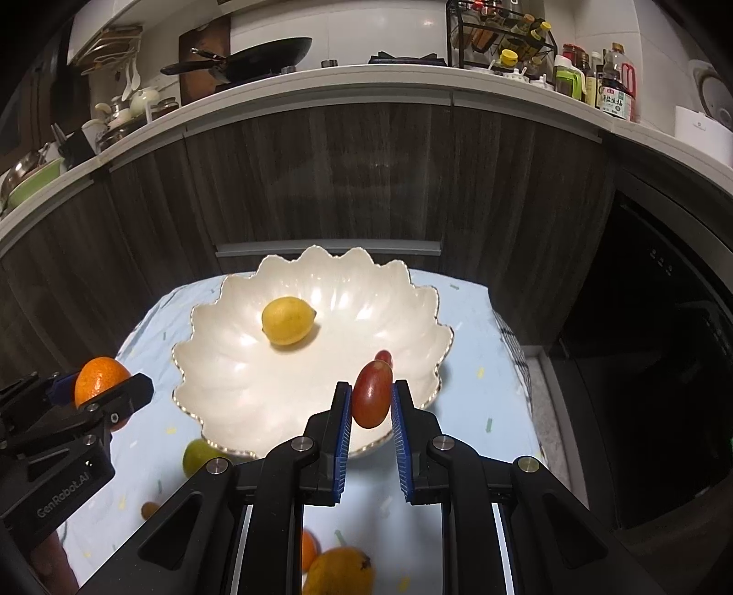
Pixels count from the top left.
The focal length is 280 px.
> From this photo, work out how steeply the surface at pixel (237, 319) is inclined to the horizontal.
approx. 56°
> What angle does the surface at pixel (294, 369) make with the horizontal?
approx. 4°
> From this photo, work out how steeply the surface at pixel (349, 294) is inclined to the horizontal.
approx. 44°
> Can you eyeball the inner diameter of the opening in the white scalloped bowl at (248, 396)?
approx. 27 cm
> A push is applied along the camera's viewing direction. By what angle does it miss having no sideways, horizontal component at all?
approx. 51°
